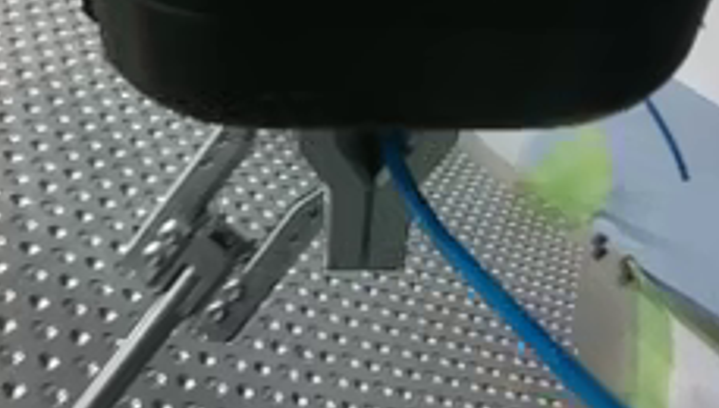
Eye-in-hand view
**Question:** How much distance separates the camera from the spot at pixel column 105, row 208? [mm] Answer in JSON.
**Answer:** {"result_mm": 412}

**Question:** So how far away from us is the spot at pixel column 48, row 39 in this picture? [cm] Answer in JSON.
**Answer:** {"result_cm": 49.8}

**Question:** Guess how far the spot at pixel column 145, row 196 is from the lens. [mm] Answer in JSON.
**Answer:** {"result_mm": 444}

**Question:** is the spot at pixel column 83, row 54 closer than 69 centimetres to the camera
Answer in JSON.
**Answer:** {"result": true}

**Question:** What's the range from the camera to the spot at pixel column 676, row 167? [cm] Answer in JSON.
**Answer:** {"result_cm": 105.7}

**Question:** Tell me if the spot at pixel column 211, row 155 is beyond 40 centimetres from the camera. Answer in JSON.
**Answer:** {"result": false}

